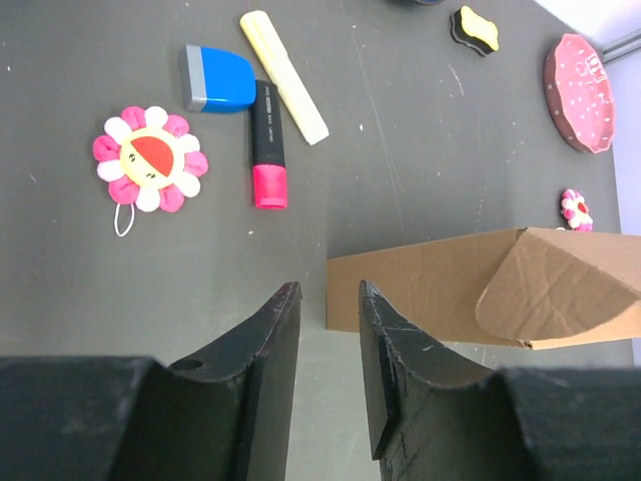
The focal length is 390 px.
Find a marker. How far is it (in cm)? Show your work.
Pixel: (267, 150)
Edge pixels: (263, 80), (271, 209)
Size in pixels = √((271 - 263)² + (209 - 80)²) = 129 px
Actual size ≈ 10.7 cm
Depth = focal length × actual size / size in pixels = 390 × 10.7 / 129 = 32.3 cm
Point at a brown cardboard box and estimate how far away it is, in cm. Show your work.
Pixel: (519, 288)
Edge pixels: (483, 233), (483, 343)
Size in pixels = 343 - 233 = 110 px
Actual size ≈ 5.9 cm
Depth = focal length × actual size / size in pixels = 390 × 5.9 / 110 = 20.9 cm
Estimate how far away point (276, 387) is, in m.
0.088
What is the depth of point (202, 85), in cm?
27.9
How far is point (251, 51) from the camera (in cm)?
32.7
